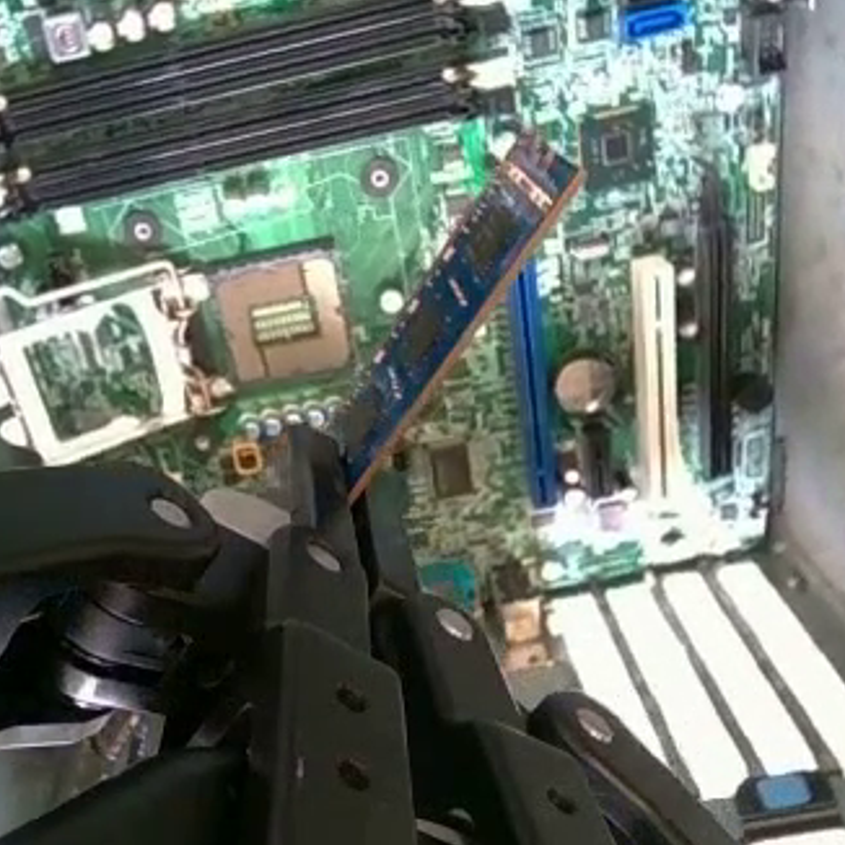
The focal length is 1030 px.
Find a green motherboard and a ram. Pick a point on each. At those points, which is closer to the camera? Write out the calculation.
Green motherboard: at (496, 14), depth ≈ 27.6 cm
Ram: at (457, 296), depth ≈ 14.8 cm
Comparison: 14.8 < 27.6
Closer to the camera: ram
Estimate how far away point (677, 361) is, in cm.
34.1
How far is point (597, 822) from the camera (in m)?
0.090
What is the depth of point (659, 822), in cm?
10.3
